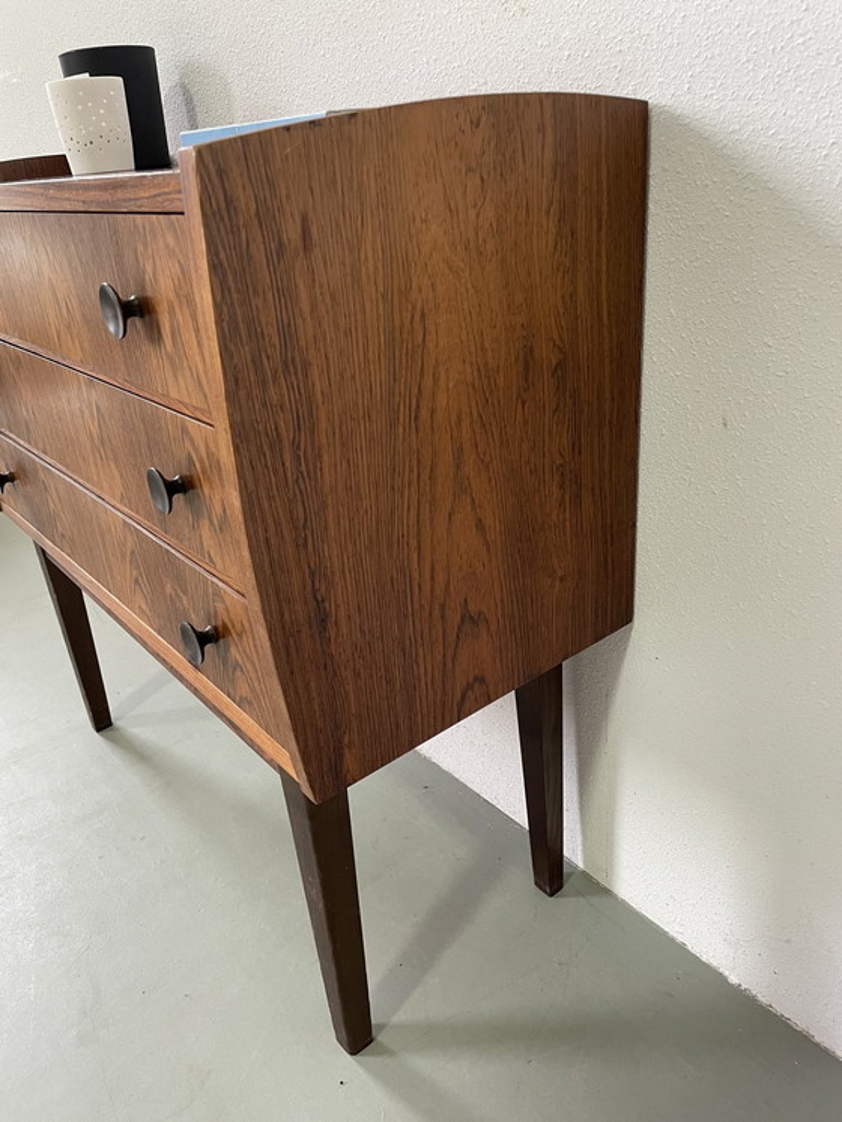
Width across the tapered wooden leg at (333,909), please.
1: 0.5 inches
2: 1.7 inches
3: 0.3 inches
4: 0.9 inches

2

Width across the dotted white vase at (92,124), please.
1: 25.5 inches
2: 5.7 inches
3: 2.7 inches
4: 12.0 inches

3

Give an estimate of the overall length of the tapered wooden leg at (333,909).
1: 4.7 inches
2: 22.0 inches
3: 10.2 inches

3

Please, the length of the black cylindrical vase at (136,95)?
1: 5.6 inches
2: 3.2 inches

1

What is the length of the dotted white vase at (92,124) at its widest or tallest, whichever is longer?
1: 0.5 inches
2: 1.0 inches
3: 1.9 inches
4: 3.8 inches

4

